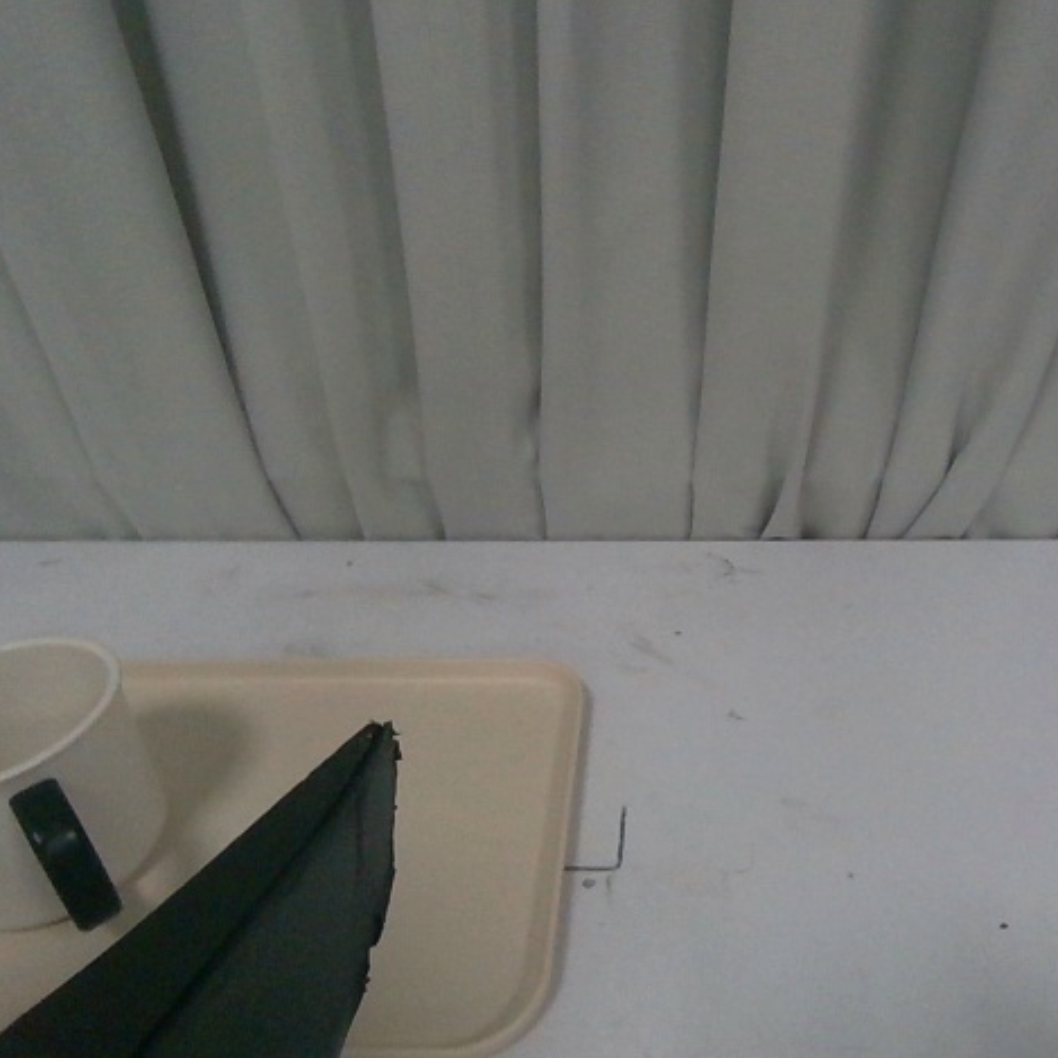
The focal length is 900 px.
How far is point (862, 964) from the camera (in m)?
0.359
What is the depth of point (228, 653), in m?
0.535
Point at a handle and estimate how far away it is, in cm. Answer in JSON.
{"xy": [48, 820], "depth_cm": 31.8}
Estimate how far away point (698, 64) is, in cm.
44.7
